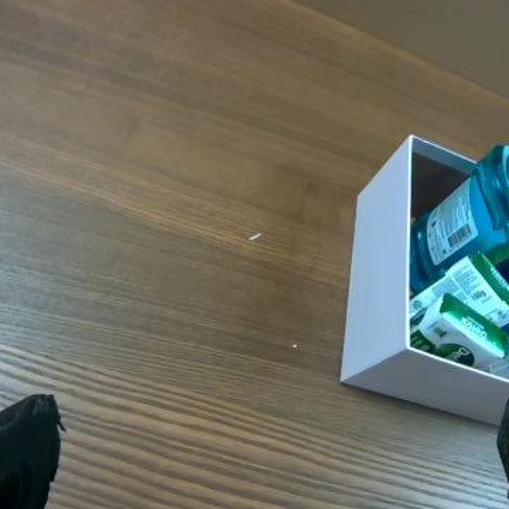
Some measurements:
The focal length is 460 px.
The box at pixel (x=386, y=368) left of the gripper?
A. Yes B. No
Answer: B
What's the spacing between the jaw tips and the teal bottle at pixel (x=487, y=214)?
A. 11.4 inches B. 5.8 inches
Answer: A
At what distance from the camera does the box at pixel (x=386, y=368) appear?
A. 1.2 inches B. 5.7 inches C. 2.6 inches D. 12.2 inches
Answer: D
